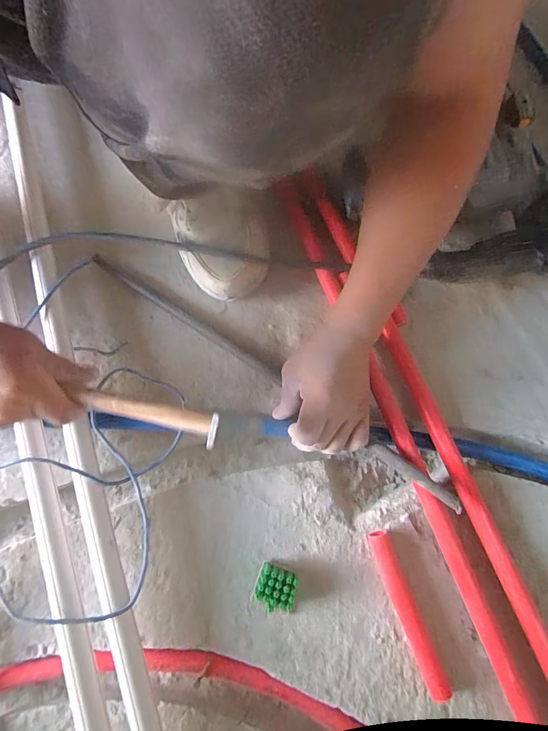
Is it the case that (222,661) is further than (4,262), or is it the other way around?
(4,262)

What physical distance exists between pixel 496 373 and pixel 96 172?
24.08 inches

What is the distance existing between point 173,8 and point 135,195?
50.4 centimetres

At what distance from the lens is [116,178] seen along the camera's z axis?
1.802 ft

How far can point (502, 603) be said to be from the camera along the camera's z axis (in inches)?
15.87

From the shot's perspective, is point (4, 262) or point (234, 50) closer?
point (234, 50)

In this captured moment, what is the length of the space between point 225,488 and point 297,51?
0.406m

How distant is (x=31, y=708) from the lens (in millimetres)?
374

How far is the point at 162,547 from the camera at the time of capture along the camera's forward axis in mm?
414

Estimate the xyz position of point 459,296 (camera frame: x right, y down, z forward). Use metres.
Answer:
(0.242, -0.090, 0.495)

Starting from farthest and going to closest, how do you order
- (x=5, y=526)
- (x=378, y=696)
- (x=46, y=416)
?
(x=5, y=526) → (x=378, y=696) → (x=46, y=416)

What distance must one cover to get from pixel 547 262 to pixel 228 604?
20.41 inches

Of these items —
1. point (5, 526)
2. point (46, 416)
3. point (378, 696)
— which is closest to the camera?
point (46, 416)

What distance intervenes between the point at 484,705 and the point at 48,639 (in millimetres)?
443

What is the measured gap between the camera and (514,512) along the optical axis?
0.421 metres

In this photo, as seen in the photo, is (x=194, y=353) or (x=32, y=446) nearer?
(x=32, y=446)

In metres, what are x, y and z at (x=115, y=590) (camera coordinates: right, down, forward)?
(-0.151, 0.214, 0.361)

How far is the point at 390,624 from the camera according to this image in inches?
15.26

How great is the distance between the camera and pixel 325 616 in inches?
15.36

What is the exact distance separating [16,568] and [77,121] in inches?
23.95

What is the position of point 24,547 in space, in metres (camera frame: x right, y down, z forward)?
(-0.272, 0.198, 0.413)

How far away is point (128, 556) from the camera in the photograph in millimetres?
411

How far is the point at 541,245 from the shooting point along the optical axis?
17.38 inches
